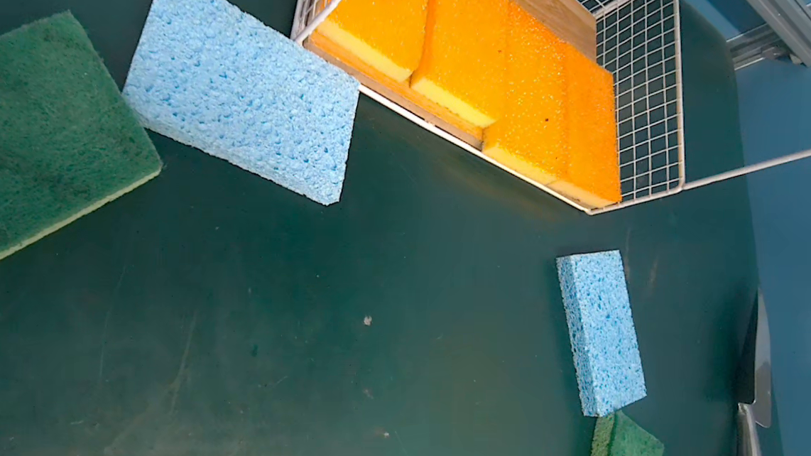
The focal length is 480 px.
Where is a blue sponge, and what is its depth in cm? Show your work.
Location: (226, 86)
Edge pixels: (140, 39), (351, 131)
Apparent size = sqrt((351 - 140)^2 + (131 - 39)^2) = 230 px
True size: about 11.5 cm
Distance from the camera = focal length * true size / apparent size = 480 * 11.5 / 230 = 24.0 cm
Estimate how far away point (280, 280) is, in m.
0.25
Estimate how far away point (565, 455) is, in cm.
35.6
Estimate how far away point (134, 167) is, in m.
0.20
